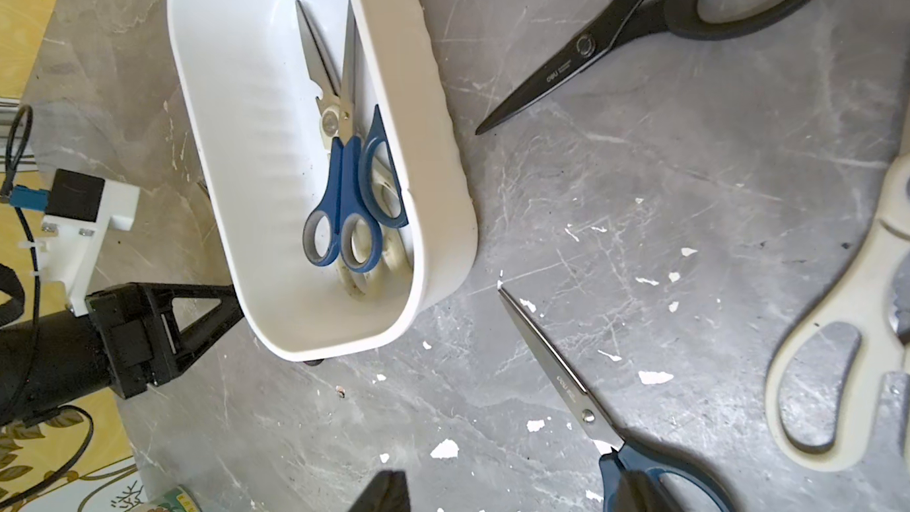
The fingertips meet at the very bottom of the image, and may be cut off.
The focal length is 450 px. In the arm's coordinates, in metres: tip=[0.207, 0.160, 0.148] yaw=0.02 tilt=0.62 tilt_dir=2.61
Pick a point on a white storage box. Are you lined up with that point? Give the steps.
White storage box: at (267, 131)
Where the gripper would land if it went straight down: (656, 312)
Error right in the picture ≈ -0.263 m
Error up in the picture ≈ 0.087 m
Picture right, in the arm's axes = (cos(yaw), sin(yaw)) = (cos(0.02), sin(0.02)) = (1.000, 0.020)
Picture up, in the arm's axes = (-sin(yaw), cos(yaw)) = (-0.020, 1.000)
Move = error right * picture right + error up * picture up = -0.263 * (1.000, 0.020) + 0.087 * (-0.020, 1.000) = (-0.265, 0.082) m
Goal = tip + move = (0.207, 0.160) + (-0.265, 0.082) = (-0.058, 0.242) m
Length of the move = sqrt((-0.265)^2 + 0.082^2) = 0.277 m
Lined up (within 0.02 m)? 0.277 >= 0.02, so no
